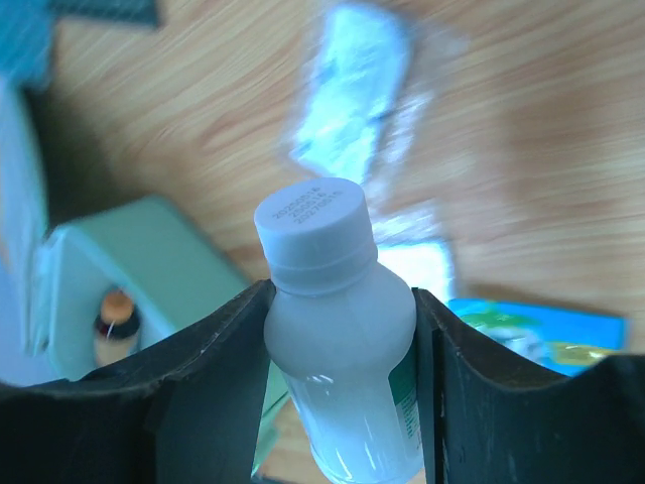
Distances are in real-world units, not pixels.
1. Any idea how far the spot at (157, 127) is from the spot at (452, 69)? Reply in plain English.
The estimated distance from the spot at (452, 69) to the spot at (157, 127) is 10 in.
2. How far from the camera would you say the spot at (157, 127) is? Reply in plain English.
The camera sees the spot at (157, 127) at a depth of 15 in.
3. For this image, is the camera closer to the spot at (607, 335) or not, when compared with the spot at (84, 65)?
yes
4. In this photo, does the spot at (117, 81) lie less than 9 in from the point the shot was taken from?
no
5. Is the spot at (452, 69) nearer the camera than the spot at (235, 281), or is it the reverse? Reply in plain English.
Comparing the spot at (452, 69) with the spot at (235, 281), the nearer to the camera is the spot at (452, 69).
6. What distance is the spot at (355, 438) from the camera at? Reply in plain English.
By my estimate, the spot at (355, 438) is 5 in from the camera.
